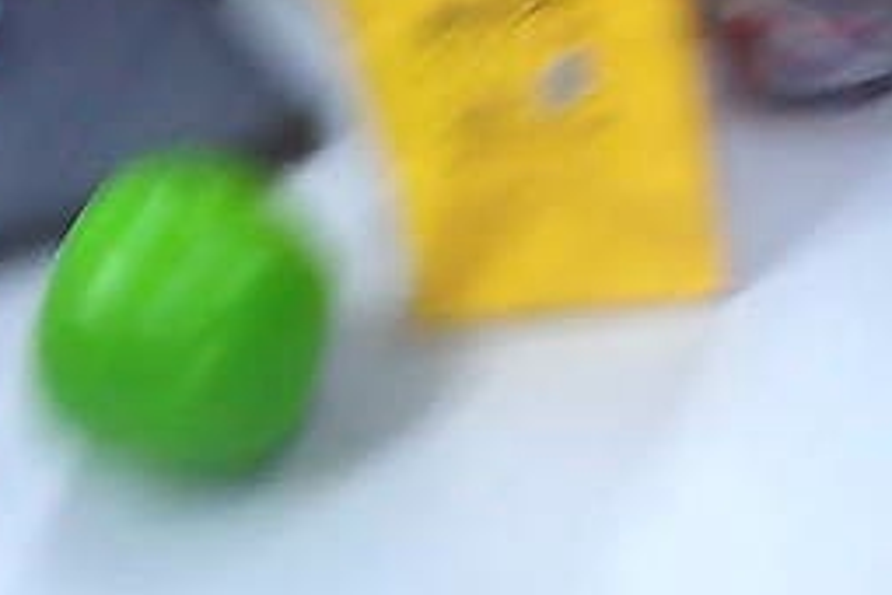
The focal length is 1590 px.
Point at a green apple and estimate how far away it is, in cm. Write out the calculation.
Pixel: (187, 306)
Opposite edges: (147, 459), (227, 158)
Apparent size = √((227 - 147)² + (459 - 158)²) = 311 px
Actual size ≈ 8.1 cm
Depth = focal length · actual size / apparent size = 1590 · 8.1 / 311 = 41.4 cm
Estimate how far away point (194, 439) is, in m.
0.396
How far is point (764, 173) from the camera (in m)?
0.536
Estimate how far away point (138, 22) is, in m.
0.687
